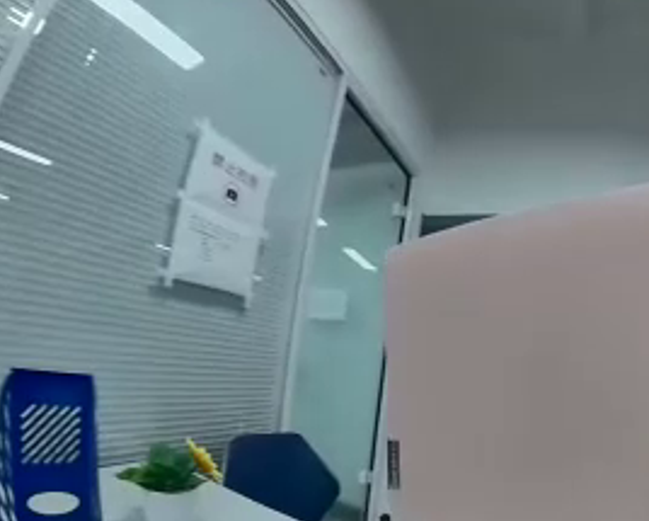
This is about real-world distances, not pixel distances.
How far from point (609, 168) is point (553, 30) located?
113.5 cm

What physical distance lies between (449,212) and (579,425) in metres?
2.42

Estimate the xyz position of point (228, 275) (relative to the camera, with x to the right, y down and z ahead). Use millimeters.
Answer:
(-310, 42, 1212)

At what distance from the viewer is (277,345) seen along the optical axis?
4.573 ft

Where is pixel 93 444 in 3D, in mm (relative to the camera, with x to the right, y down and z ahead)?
(-254, 177, 335)

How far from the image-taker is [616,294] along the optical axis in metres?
0.17

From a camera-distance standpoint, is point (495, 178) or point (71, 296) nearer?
point (71, 296)

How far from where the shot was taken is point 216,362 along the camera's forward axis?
116.2cm

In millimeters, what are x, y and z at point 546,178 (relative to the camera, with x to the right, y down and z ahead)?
(1395, -601, 2131)

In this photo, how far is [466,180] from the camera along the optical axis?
2432mm

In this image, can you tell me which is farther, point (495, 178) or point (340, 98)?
point (495, 178)

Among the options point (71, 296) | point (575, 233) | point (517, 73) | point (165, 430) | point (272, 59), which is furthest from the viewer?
point (517, 73)

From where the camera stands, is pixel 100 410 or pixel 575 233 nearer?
pixel 575 233

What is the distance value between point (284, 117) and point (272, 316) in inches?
29.97

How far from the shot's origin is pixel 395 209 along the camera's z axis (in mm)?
2405

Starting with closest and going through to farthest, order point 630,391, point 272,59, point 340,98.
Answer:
1. point 630,391
2. point 272,59
3. point 340,98

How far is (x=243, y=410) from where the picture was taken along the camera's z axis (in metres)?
1.23

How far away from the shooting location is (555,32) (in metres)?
2.21

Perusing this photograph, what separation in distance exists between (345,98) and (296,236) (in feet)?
2.65

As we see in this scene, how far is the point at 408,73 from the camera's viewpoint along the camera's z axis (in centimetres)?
234.2

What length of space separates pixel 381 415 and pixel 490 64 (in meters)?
2.77

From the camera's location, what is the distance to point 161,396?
0.99 metres

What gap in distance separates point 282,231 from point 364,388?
1110 mm
